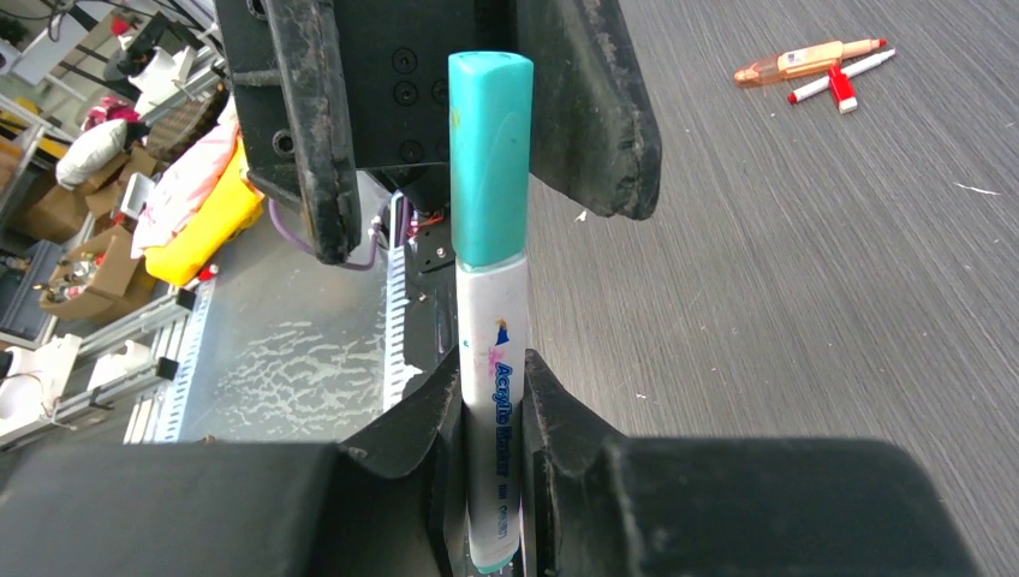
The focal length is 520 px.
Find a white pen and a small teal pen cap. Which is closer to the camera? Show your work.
White pen: pixel (811, 89), depth ≈ 43.9 cm
Small teal pen cap: pixel (489, 75), depth ≈ 6.9 cm
Comparison: 6.9 < 43.9
Answer: small teal pen cap
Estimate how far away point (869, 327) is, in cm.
34.8
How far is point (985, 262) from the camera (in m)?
0.33
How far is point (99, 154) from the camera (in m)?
2.92
